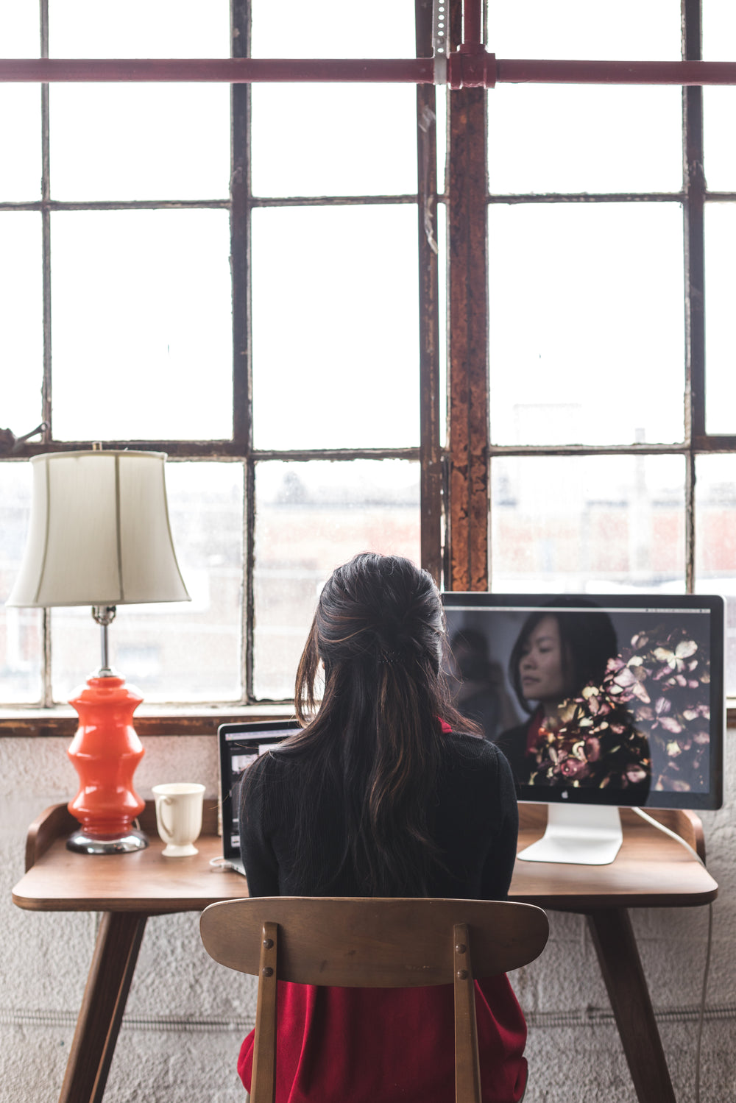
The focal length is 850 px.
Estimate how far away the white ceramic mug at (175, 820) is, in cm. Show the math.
Opposite edges: (178, 783), (178, 856)
True size ≈ 14.2 cm
Size in pixels = 856 - 783 = 73 px
Depth = focal length · true size / size in pixels = 850 · 14.2 / 73 = 165.3 cm
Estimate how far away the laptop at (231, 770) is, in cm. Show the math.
Opposite edges: (277, 719), (220, 868)
True size ≈ 30.9 cm
Size in pixels = √((277 - 220)² + (868 - 719)²) = 160 px
Depth = focal length · true size / size in pixels = 850 · 30.9 / 160 = 164.2 cm
